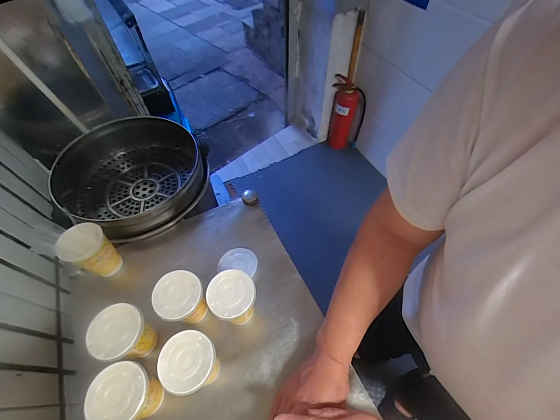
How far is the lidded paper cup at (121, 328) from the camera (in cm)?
44.7
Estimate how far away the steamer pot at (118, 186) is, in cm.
69.6
